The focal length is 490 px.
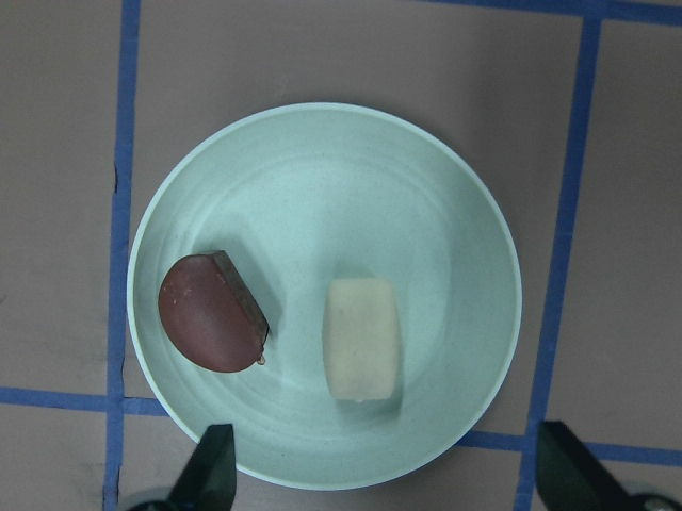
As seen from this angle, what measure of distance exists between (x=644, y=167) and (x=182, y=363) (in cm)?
26.9

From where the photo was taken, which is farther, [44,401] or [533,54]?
[44,401]

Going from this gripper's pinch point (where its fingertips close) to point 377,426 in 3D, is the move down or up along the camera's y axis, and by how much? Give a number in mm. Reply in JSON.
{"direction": "down", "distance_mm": 37}

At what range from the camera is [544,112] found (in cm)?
25.9

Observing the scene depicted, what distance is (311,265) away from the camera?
10.60 inches

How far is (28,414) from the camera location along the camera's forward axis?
0.29m

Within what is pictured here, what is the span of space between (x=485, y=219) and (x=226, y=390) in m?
0.17

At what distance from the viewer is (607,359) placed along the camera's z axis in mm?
274

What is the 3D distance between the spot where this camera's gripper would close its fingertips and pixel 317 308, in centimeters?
11.8

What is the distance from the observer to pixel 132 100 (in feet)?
0.87

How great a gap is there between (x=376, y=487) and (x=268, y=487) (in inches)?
2.51

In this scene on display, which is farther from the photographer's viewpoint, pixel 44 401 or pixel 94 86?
pixel 44 401

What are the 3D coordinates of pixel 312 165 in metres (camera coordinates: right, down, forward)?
(-0.017, -0.047, 0.262)

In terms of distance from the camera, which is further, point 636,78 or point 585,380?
point 585,380

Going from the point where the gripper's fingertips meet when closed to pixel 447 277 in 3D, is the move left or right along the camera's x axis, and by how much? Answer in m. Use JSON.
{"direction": "right", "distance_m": 0.043}

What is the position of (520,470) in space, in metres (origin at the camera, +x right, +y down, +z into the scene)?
(0.101, 0.124, 0.283)

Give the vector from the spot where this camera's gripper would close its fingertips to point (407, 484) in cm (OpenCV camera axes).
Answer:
(2.4, 7.6, 12.6)

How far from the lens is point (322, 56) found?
0.26m

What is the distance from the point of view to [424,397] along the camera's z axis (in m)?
0.27

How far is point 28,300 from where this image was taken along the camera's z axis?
0.28 metres

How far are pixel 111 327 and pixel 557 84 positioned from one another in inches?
10.92

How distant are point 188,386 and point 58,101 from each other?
17.0 centimetres

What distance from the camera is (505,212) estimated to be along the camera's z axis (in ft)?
0.87

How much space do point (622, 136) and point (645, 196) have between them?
0.03 m

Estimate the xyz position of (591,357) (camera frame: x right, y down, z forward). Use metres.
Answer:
(0.137, 0.057, 0.274)
